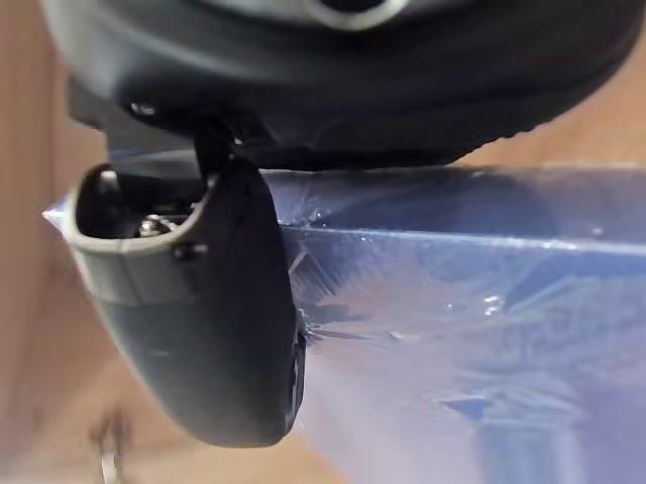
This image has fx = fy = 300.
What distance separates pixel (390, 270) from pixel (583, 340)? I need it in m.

0.047 meters

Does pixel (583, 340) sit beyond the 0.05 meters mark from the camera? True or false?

true

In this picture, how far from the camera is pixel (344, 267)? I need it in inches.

3.1 inches

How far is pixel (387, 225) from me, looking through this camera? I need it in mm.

69 millimeters

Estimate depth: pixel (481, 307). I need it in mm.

73 millimeters

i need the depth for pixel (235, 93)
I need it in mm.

44 millimeters

